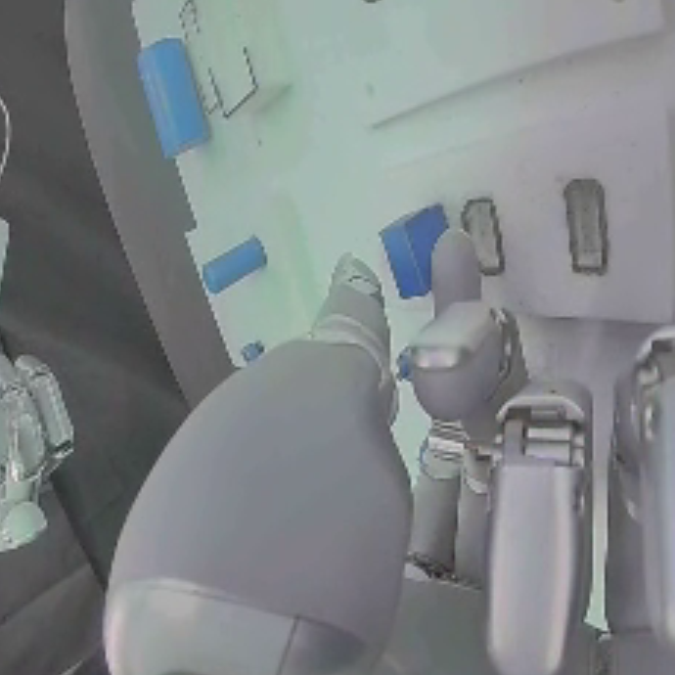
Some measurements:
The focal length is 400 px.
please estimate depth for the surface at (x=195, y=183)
about 30.8 cm
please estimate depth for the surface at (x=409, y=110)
about 13.5 cm
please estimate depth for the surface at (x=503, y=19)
about 9.6 cm
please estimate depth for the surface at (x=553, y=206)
about 11.0 cm
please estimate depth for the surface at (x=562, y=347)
about 13.5 cm
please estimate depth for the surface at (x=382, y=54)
about 13.2 cm
